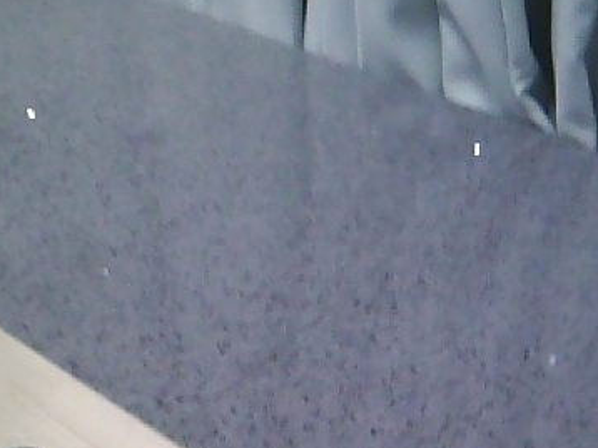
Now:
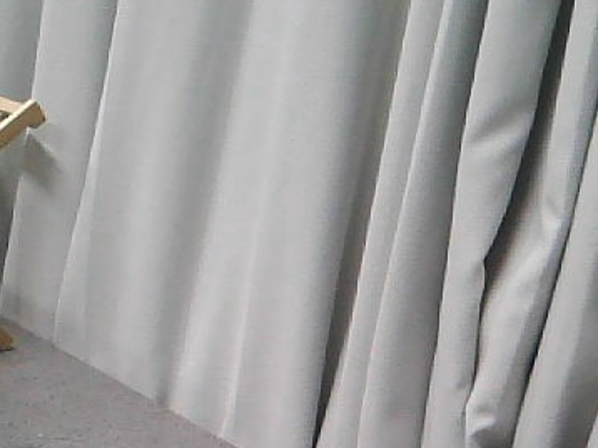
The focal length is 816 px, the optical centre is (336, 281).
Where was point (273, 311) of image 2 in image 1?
out of view
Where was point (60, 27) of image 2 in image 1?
out of view
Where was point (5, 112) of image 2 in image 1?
out of view
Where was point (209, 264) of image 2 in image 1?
out of view
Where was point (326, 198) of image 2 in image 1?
out of view
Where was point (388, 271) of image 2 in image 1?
out of view
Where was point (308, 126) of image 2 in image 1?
out of view
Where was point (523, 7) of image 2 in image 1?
out of view
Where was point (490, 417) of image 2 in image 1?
out of view
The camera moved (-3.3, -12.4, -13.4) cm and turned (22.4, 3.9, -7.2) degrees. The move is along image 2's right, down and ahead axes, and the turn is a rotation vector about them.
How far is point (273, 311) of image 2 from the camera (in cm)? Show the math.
Same point in image 1: out of view, so can't triangulate
Depth ≈ 75.1 cm
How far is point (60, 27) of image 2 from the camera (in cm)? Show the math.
Same point in image 1: out of view, so can't triangulate
Depth ≈ 88.5 cm
